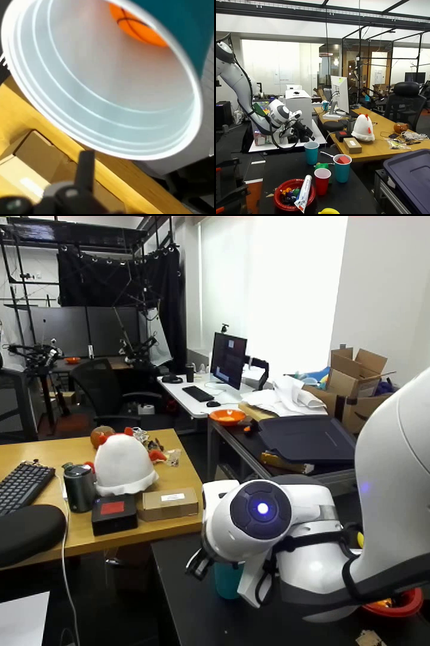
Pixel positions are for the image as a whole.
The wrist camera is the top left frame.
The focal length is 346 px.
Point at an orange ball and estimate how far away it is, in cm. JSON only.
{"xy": [136, 27], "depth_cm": 20.8}
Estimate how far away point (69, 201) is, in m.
0.115
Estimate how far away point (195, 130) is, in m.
0.148
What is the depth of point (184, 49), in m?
0.120
